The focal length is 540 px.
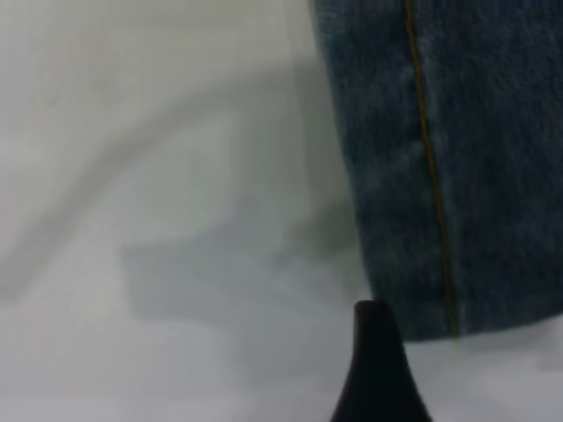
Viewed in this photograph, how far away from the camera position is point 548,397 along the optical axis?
139mm

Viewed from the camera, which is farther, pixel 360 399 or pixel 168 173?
pixel 168 173

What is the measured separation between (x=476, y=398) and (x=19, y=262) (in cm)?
12.0

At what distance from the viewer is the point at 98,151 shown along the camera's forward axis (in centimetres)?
12.4

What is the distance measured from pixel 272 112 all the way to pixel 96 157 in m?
0.04

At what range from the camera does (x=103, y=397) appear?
0.14 metres

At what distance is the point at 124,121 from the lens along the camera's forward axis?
0.12 metres

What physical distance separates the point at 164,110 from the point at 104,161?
0.74 inches

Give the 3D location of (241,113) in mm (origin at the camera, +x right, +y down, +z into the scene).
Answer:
(-10, -23, 119)

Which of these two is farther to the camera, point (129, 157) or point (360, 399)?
point (129, 157)

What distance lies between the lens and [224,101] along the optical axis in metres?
0.12

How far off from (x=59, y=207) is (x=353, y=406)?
8.4 centimetres

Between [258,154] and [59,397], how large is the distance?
0.286 ft

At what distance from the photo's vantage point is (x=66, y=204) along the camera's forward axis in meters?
0.13

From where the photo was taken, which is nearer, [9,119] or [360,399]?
[360,399]

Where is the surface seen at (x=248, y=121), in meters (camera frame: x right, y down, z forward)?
(-0.009, -0.021, 0.120)

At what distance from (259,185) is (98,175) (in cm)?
3.7

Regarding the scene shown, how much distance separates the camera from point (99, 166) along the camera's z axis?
0.411 ft

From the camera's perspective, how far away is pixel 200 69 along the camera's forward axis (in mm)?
117

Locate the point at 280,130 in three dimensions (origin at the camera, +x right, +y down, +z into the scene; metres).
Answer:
(-0.002, -0.019, 0.120)

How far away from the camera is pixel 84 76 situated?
11.9 cm
